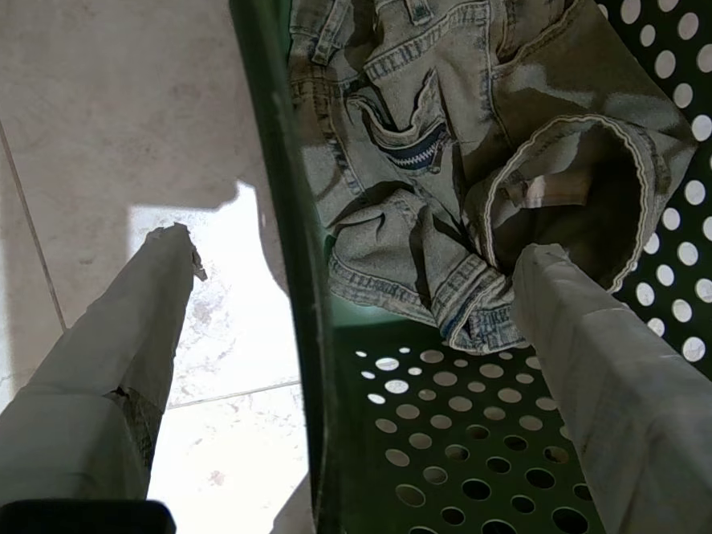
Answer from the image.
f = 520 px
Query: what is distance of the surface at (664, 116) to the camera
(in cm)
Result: That's 29.9 centimeters.
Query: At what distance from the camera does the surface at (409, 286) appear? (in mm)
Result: Roughly 386 millimeters.
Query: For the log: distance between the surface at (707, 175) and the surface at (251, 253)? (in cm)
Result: I'd say 31.0 centimeters.
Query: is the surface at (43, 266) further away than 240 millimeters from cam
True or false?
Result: True
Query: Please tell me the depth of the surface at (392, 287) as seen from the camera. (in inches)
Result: I'd say 15.2 inches.
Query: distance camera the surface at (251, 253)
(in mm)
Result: Roughly 432 millimeters.
